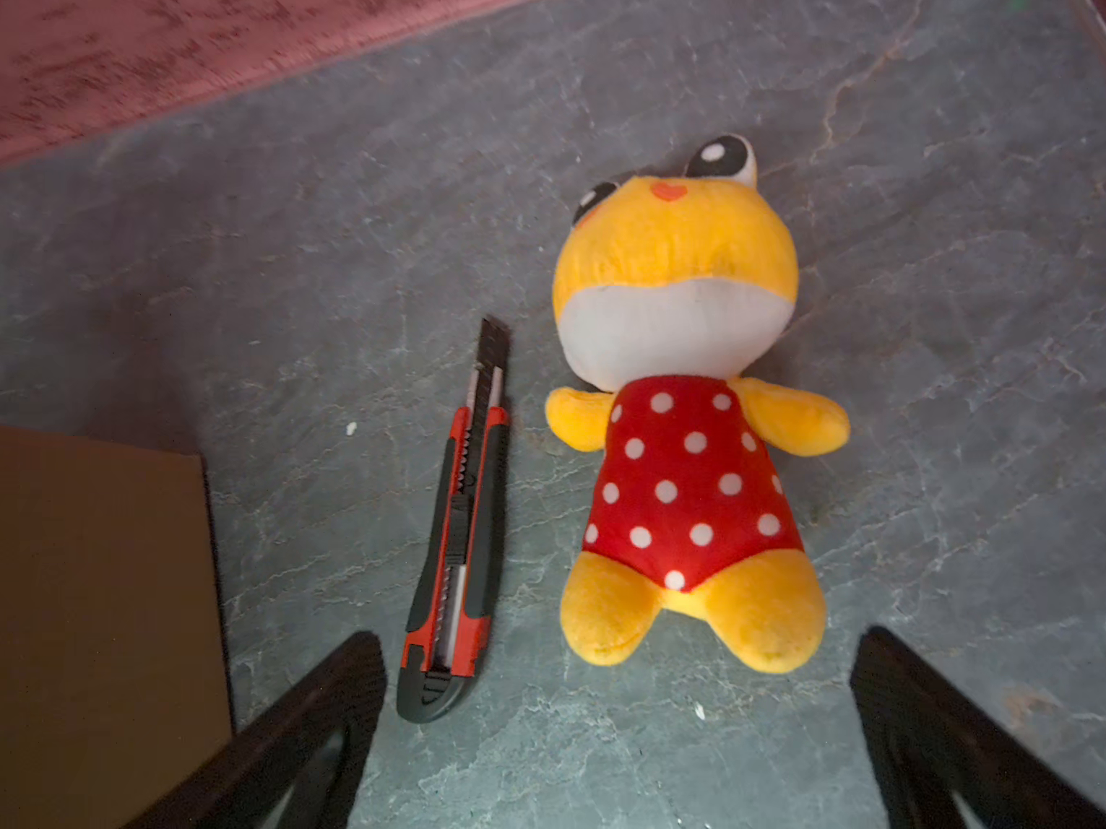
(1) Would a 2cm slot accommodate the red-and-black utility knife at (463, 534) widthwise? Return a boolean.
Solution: False
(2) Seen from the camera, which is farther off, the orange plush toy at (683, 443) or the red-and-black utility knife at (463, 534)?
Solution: The red-and-black utility knife
